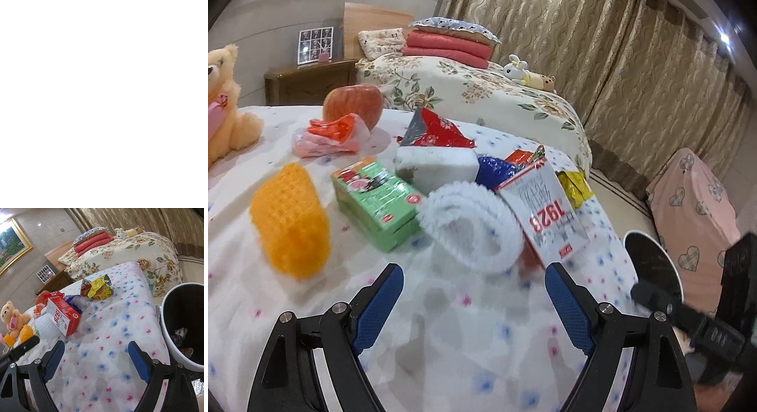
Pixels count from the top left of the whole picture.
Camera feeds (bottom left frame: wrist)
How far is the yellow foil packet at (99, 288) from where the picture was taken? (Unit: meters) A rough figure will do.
around 0.20 m
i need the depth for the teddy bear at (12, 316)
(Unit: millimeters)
around 380 mm
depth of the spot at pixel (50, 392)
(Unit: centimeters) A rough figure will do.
around 11 cm
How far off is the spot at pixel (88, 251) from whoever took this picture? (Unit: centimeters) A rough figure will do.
around 113 cm
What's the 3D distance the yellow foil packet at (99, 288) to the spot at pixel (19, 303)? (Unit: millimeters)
around 1675 mm
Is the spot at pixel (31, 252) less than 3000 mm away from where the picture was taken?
yes
